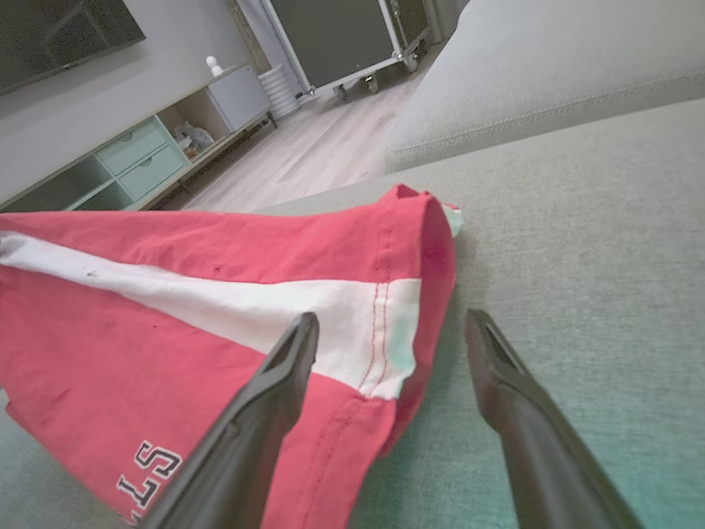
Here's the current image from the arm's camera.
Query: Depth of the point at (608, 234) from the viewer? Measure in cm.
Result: ~16.2 cm
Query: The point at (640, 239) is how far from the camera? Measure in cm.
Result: ~15.1 cm
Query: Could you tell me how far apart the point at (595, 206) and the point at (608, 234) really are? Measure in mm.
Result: ~25 mm
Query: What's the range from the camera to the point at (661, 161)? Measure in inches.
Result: ~7.5 in
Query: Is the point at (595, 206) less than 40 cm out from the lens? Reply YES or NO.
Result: YES
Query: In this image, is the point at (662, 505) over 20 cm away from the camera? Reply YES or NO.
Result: NO
